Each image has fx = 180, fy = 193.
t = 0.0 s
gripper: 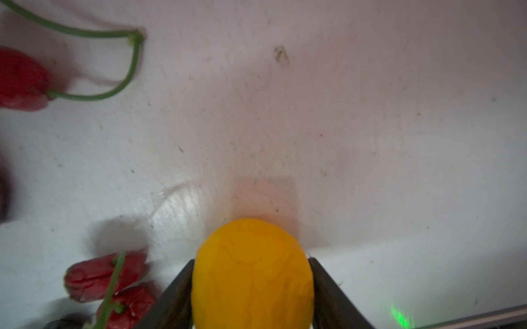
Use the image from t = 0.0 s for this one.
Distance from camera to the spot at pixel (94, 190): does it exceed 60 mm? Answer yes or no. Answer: Yes
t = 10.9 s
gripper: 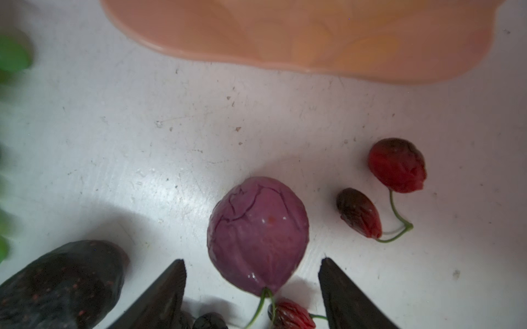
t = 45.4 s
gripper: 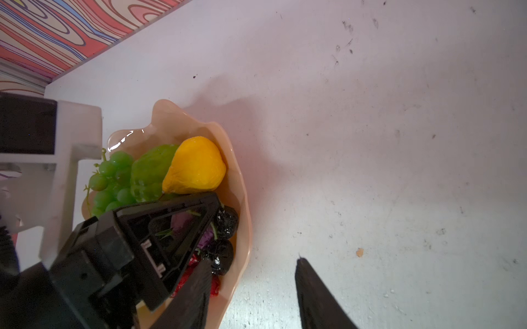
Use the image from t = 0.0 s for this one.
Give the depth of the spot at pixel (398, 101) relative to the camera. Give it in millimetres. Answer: 82
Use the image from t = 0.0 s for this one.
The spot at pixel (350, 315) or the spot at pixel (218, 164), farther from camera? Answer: spot at pixel (218, 164)
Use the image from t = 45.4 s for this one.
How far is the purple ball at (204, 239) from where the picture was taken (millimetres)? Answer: 177
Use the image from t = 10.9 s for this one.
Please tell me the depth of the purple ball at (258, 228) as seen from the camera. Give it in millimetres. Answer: 86
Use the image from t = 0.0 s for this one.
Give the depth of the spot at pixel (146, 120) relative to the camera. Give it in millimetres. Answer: 81
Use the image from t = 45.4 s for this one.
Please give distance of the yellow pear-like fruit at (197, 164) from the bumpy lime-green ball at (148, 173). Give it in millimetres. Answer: 66
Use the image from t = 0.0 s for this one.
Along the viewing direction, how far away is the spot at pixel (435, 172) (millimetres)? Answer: 94
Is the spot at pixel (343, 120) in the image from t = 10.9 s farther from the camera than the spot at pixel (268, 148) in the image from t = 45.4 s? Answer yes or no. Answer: No
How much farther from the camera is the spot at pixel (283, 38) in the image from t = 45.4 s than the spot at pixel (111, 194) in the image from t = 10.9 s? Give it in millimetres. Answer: 105
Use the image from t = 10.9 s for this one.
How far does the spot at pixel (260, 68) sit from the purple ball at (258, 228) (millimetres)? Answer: 93
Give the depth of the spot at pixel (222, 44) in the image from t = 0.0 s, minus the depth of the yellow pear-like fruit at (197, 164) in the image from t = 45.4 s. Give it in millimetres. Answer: -93
